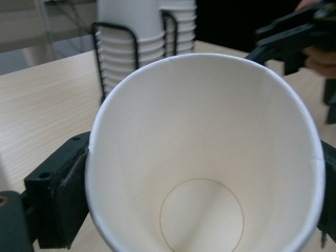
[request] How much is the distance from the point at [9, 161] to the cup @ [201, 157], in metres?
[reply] It comes to 0.236 m.
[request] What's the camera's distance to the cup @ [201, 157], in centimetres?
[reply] Close to 13.9 cm.
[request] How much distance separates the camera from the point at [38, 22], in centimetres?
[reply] I'd say 151.0 cm.
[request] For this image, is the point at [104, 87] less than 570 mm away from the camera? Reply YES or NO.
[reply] YES
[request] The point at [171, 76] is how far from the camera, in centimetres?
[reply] Depth: 9.9 cm.
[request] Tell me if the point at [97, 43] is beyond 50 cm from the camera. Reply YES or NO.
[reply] NO
